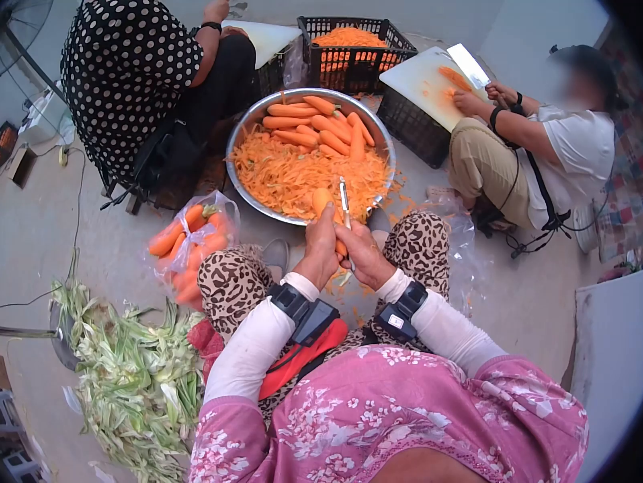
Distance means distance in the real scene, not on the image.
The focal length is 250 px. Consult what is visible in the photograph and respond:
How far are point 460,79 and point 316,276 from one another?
1.04 m

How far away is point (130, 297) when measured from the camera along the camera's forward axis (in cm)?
69.6

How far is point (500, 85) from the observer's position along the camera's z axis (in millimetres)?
629

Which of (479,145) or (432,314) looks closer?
(432,314)

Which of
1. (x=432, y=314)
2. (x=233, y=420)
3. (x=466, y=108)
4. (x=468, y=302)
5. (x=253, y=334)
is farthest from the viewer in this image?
(x=468, y=302)

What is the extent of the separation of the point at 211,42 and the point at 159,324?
889 mm

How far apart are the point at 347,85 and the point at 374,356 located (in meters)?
1.07

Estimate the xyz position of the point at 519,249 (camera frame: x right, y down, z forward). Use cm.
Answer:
(79.9, 3.7, 75.5)

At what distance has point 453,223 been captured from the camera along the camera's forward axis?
2.581 feet

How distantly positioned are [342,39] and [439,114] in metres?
0.55

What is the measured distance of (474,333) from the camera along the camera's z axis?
313 mm

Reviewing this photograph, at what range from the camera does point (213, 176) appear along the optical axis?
0.83 metres

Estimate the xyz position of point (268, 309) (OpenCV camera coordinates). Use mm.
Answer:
(-73, 95, 331)

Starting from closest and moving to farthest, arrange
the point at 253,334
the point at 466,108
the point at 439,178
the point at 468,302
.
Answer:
1. the point at 253,334
2. the point at 466,108
3. the point at 468,302
4. the point at 439,178

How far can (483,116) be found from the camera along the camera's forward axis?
0.63 meters

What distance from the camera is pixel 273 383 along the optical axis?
33.5cm

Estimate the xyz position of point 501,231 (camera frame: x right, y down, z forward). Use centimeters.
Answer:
(79.7, -3.8, 87.5)

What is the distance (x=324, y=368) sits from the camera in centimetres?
32.2

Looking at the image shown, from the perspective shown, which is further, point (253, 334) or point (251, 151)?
point (251, 151)

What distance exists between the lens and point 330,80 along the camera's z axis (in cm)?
91.2

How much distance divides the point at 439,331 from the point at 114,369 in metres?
0.95

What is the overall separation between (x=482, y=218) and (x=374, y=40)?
3.056 ft

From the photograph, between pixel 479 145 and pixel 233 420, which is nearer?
pixel 233 420
